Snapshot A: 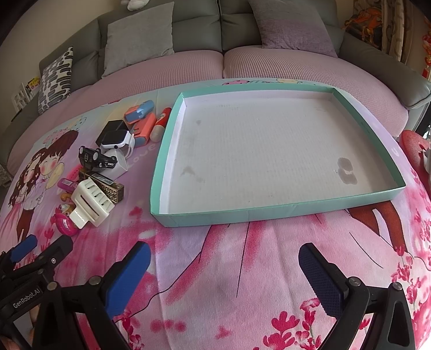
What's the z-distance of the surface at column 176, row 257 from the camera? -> About 14.8 centimetres
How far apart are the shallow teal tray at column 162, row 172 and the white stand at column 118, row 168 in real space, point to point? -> About 7.7 centimetres
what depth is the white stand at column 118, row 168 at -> About 21.6 centimetres
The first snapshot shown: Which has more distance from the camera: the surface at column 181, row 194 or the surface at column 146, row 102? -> The surface at column 146, row 102
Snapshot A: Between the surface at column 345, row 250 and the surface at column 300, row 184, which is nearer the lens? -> The surface at column 345, row 250
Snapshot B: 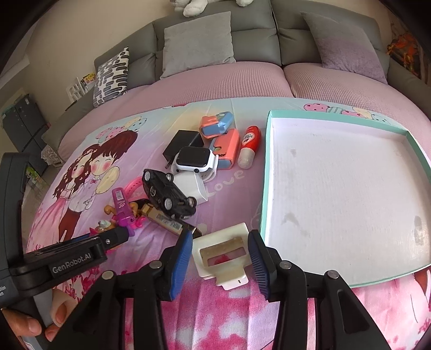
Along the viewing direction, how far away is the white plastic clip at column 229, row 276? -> About 11.2 centimetres
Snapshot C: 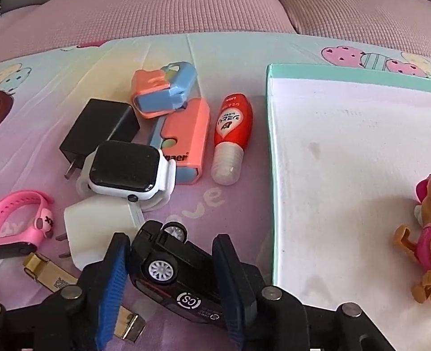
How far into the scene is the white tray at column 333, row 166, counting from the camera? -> About 17.9 centimetres
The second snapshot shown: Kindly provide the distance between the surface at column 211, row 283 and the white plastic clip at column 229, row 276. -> About 3.4 centimetres
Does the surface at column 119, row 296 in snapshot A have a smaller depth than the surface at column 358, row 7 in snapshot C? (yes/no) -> Yes
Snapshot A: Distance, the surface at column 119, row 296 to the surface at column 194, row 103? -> About 30.1 centimetres
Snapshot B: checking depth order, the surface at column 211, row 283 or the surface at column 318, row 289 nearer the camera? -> The surface at column 318, row 289
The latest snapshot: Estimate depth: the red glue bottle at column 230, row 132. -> About 18.2 centimetres
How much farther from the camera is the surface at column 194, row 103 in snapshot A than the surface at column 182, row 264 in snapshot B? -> 21.4 centimetres
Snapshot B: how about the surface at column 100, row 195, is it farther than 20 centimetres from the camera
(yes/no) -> Yes
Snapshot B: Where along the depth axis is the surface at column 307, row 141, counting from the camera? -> About 20.7 centimetres
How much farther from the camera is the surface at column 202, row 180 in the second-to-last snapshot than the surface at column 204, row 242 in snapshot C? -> 4.6 centimetres
